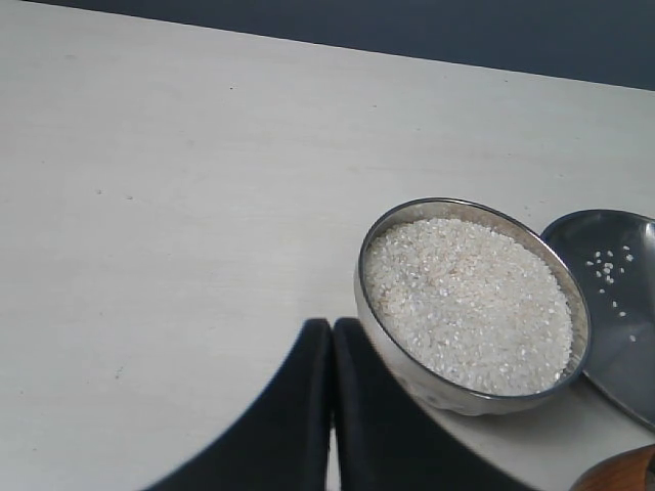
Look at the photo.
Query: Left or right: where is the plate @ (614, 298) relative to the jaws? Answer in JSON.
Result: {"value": "right"}
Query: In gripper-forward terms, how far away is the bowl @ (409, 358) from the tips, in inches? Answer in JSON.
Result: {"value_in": 4}
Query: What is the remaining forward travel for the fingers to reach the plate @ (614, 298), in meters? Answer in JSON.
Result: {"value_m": 0.24}
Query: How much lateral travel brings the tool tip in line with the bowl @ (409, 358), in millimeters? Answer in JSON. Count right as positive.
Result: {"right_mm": 39}
